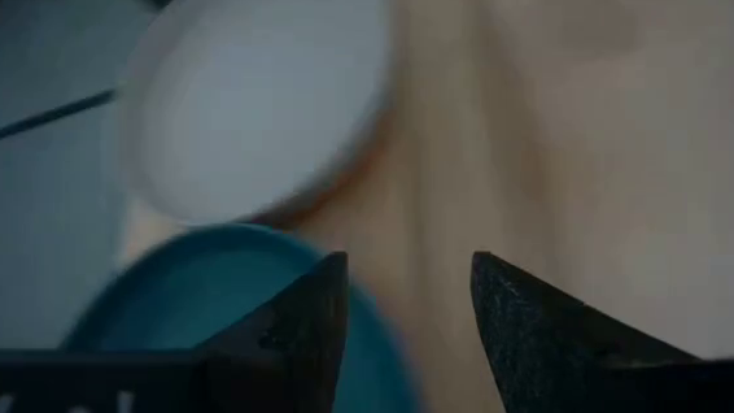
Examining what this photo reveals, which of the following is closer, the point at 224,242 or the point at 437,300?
the point at 224,242

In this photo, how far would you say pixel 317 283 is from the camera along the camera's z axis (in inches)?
3.31

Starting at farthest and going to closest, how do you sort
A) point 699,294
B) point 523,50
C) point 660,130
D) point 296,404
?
point 523,50 > point 660,130 > point 699,294 > point 296,404

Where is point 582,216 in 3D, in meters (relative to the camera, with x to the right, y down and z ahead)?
(0.107, 0.005, 0.205)

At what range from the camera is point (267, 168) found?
24.3 cm

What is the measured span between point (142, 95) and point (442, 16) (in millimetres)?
220

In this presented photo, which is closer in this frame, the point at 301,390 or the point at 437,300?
the point at 301,390

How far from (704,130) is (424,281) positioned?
157 mm

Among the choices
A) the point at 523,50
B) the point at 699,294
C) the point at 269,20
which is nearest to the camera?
the point at 699,294

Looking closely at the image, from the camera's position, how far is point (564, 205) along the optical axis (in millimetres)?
209

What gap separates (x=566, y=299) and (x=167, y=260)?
17.4 centimetres

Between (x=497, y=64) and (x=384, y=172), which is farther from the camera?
(x=497, y=64)

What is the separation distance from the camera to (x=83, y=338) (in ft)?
0.636

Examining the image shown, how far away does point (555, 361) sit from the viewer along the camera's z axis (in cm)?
6.7

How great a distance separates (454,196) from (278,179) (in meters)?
0.099

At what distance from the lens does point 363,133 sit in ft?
0.713

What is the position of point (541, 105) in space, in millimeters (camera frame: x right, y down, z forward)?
(99, -57, 233)

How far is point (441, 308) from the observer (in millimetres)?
214

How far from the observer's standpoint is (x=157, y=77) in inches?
12.24

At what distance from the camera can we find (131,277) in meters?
0.196

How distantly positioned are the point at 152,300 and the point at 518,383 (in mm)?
174

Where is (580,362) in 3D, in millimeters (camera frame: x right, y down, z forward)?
(31, 23, 60)

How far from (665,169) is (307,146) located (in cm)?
18.3
